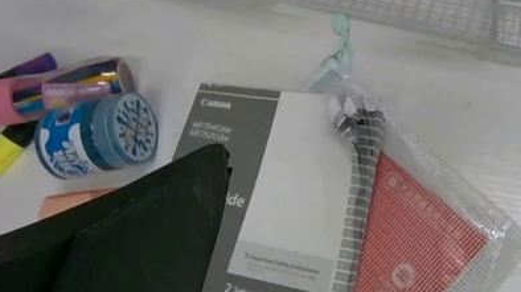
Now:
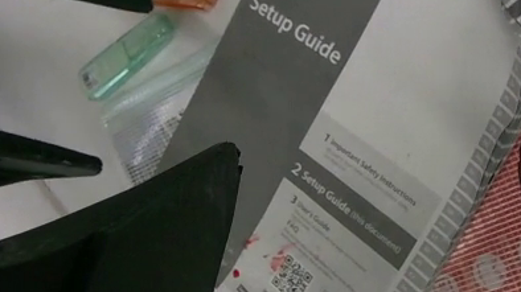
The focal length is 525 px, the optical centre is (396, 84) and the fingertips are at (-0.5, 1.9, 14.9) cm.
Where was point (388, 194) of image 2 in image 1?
[298, 275]
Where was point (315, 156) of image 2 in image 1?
[240, 272]
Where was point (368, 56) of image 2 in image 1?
[262, 193]
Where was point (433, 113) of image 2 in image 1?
[314, 210]
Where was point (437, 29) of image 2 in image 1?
[302, 160]
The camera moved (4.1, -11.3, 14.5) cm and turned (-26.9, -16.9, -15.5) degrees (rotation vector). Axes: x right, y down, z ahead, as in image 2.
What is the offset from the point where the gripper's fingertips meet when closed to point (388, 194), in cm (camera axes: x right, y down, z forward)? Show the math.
Match in image 1: (298, 275)
Lens distortion: small
With the camera's turn undone = (298, 275) rotated by (26.9, 16.9, 15.5) degrees = (444, 10)
Parallax in y = 10 - 194 = -184 px
Pixels from centre = 10 - 84 = -74 px
Depth = (focal length · move down - pixels from centre · move ahead) / parallax = (525 · (-11.3) - (-74) · 14.5) / (-184) = (-5932.5 - (-1073)) / (-184) = -4859.5 / (-184) = 26.4 cm
Right of the camera = (x - centre x) · depth / focal length = (388 - 396) · 26.4 / 525 = -0.4 cm
Down from the camera = (y - centre y) · depth / focal length = (194 - 84) · 26.4 / 525 = 5.5 cm
From the fingertips = (right, down, depth) - fingertips = (-0.4, 5.5, 26.4) - (-0.5, 1.9, 14.9) = (0.1, 3.6, 11.5) cm
Between the fingers? no
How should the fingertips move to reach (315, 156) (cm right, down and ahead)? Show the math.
Match in image 1: (240, 272)
Lens distortion: small
With the camera's turn undone = (240, 272) rotated by (26.9, 16.9, 15.5) degrees = (395, -8)
Parallax in y = -8 - 156 = -164 px
Pixels from centre = -8 - 84 = -92 px
Depth = (focal length · move down - pixels from centre · move ahead) / parallax = (525 · (-11.3) - (-92) · 14.5) / (-164) = (-5932.5 - (-1334)) / (-164) = -4598.5 / (-164) = 28.0 cm
Right of the camera = (x - centre x) · depth / focal length = (315 - 396) · 28.0 / 525 = -4.3 cm
Down from the camera = (y - centre y) · depth / focal length = (156 - 84) · 28.0 / 525 = 3.8 cm
From the fingertips = (right, down, depth) - fingertips = (-4.3, 3.8, 28.0) - (-0.5, 1.9, 14.9) = (-3.8, 1.9, 13.1) cm
Between the fingers? no
